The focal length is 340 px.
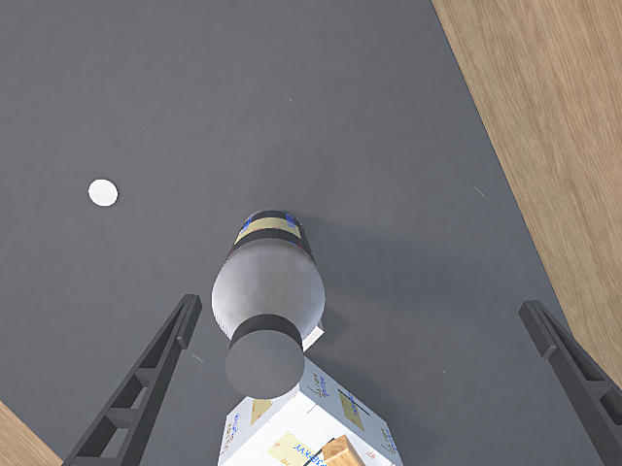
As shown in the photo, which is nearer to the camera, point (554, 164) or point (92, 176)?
point (92, 176)

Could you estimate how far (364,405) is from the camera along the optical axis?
1.200 feet

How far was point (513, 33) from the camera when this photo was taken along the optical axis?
3.476 feet

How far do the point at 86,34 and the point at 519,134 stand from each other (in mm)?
1242

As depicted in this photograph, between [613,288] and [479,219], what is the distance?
4.643ft

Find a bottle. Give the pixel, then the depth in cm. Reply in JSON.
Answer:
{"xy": [269, 294], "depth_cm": 15.3}

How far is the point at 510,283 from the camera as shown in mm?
350

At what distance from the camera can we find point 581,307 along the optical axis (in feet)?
4.306

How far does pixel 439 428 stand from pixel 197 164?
0.381 metres

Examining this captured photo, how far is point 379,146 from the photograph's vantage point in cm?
30.6

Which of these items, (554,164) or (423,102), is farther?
(554,164)

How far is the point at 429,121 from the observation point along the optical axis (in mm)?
305

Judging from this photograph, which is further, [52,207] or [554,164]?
[554,164]

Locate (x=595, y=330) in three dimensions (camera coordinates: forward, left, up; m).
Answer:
(1.343, -1.122, -0.385)

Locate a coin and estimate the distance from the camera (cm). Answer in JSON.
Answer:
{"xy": [103, 192], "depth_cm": 29.0}

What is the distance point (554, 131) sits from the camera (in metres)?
1.144

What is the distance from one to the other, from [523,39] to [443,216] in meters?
1.089

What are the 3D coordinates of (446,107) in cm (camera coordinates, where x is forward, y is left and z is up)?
(30.3, -12.1, 11.2)

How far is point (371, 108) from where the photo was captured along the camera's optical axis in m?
0.298

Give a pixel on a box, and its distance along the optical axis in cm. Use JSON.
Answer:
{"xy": [304, 426], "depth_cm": 28.9}
